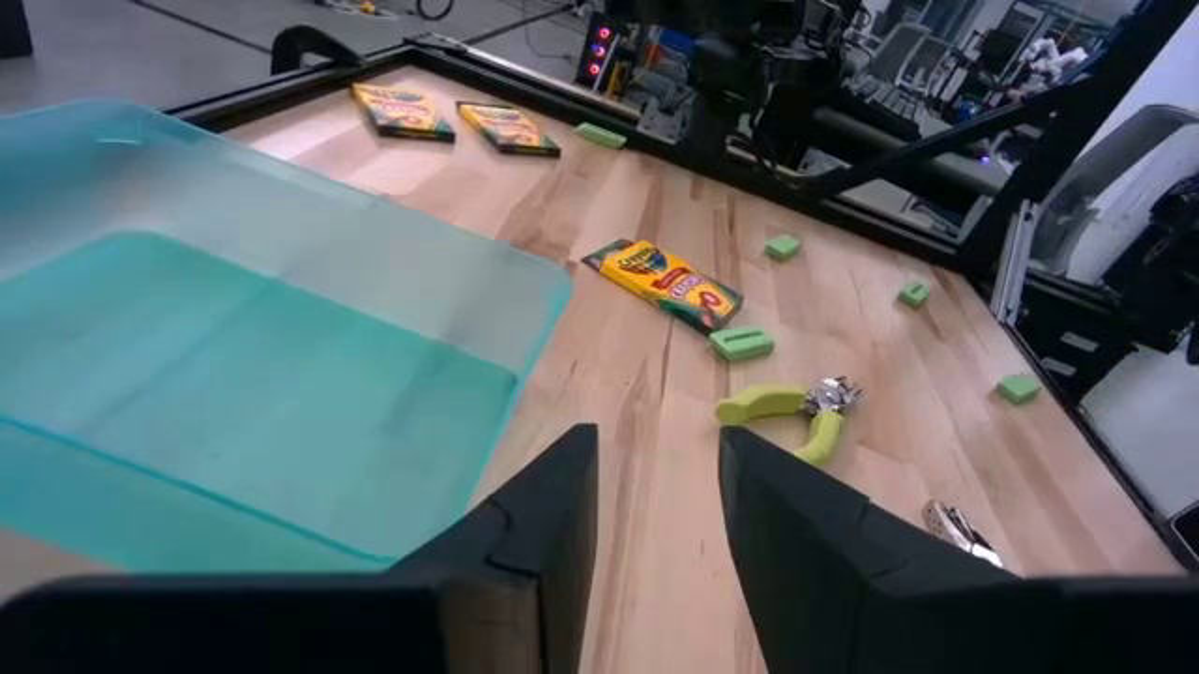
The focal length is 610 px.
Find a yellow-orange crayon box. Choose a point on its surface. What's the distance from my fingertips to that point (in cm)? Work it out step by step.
Where the fingertips would meet: pixel (660, 448), depth ≈ 11.0 cm
Yellow-orange crayon box: pixel (656, 274), depth ≈ 36.3 cm
Forward = object depth - fingertip depth = 36.3 - 11.0 = 25.3 cm
Right of the fingertips ≈ 2.1 cm
Down from the fingertips ≈ -6.0 cm
Straight-line distance = √(forward² + right² + down²) = √(25.3² + 2.1² + (-6.0)²) = 26.1 cm
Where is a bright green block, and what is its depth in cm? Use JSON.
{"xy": [913, 296], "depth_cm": 46.6}
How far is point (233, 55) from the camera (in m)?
2.004
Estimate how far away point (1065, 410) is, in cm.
43.1
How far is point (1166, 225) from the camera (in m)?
0.701
